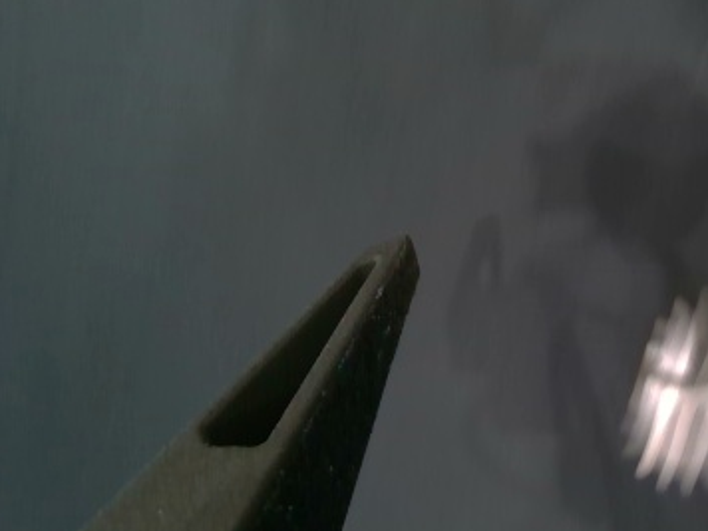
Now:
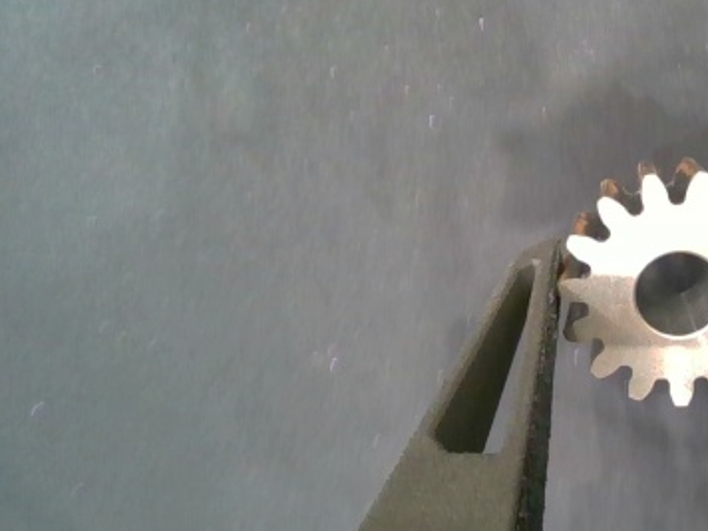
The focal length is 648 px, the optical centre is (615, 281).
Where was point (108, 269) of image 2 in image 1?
hidden
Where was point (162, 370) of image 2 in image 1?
hidden
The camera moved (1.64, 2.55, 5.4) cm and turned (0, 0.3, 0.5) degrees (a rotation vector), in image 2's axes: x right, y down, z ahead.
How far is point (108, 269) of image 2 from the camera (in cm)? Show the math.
Same point in image 1: hidden, so can't triangulate
Depth by eye ≈ 15.7 cm
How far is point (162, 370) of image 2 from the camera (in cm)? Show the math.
Same point in image 1: hidden, so can't triangulate
Depth by eye ≈ 16.3 cm
